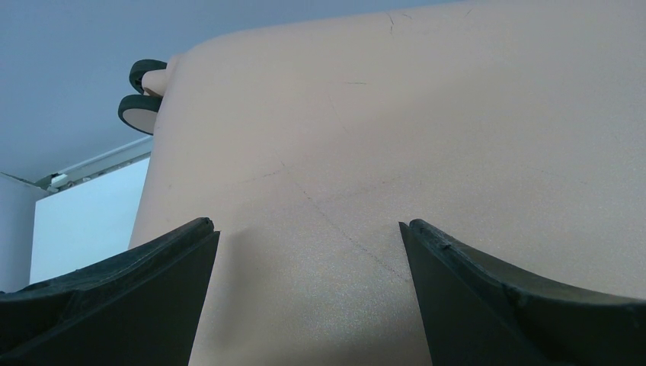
How far apart are the spot at pixel 503,89 and the spot at pixel 488,295 in real space, point to point? [millimetres] -> Around 147 millimetres, point to point.
Is the spot at pixel 240,302 further away from the camera than the spot at pixel 503,89? (yes/no) -> No.
Identify whichever of the spot at pixel 83,318 and the spot at pixel 526,111 lies farther from the camera. -> The spot at pixel 526,111 is the farther one.
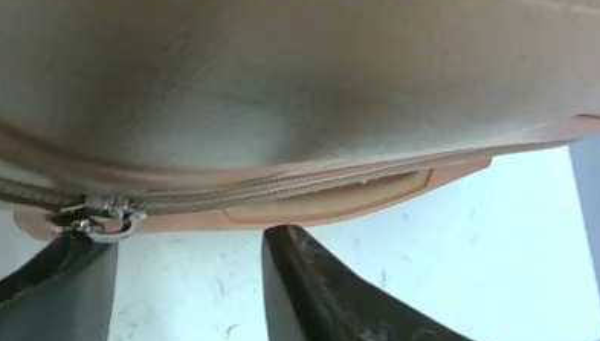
How far apart are the spot at pixel 539,199 and the spot at pixel 548,217 in real space, point to point? [millimetres] -> Around 22 millimetres, point to point.
Identify whichever of the spot at pixel 57,248 and the spot at pixel 524,277 lies farther from the camera. -> The spot at pixel 524,277 is the farther one.
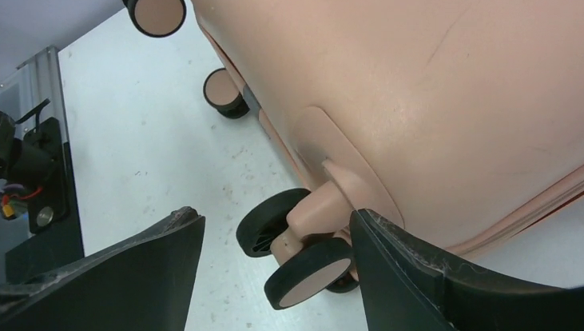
How far apart are the spot at pixel 411,68 and the spot at pixel 50,188 in real space, point to point? [millimetres] -> Around 562 millimetres, point to point.
Identify whichever of the spot at pixel 50,188 and the spot at pixel 371,314 lies farther from the camera. -> The spot at pixel 50,188 is the farther one.
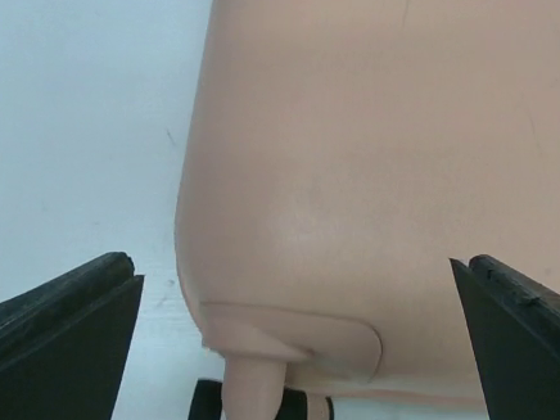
How far apart are the spot at pixel 236,253 and the spot at pixel 549,370 in real space, point to point? [millimetres] -> Around 134 millimetres, point to point.
Identify whichever of the spot at pixel 398,380 and the spot at pixel 154,374 lies farther from the camera. -> The spot at pixel 154,374 is the farther one.
